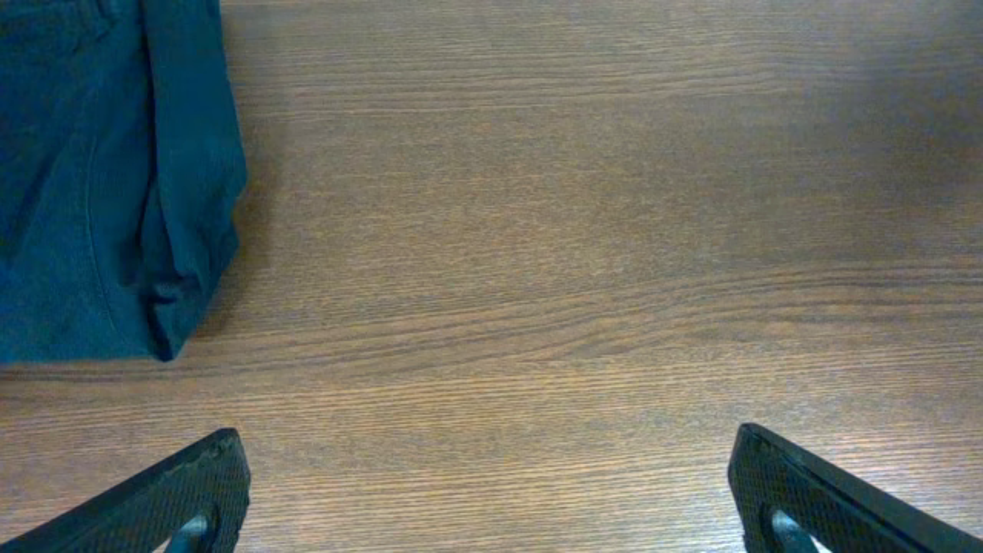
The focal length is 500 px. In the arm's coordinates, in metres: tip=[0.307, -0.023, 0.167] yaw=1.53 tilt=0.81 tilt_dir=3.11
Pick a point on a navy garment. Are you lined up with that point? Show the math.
Navy garment: at (125, 163)
Going straight down, the gripper lands at: (490, 459)
Offset right in the image ≈ -0.199 m
Offset up in the image ≈ 0.145 m
Image right, in the arm's axes = (cos(yaw), sin(yaw)) = (cos(1.53), sin(1.53)) = (0.041, 0.999)
Image up, in the arm's axes = (-sin(yaw), cos(yaw)) = (-0.999, 0.041)
Move = offset right × image right + offset up × image up = -0.199 × (0.041, 0.999) + 0.145 × (-0.999, 0.041) = (-0.153, -0.193) m
Goal = tip + move = (0.307, -0.023) + (-0.153, -0.193) = (0.154, -0.216) m
Length of the move = √((-0.153)² + (-0.193)²) = 0.246 m
Lined up (within 0.02 m)? 0.246 ≥ 0.02, so no
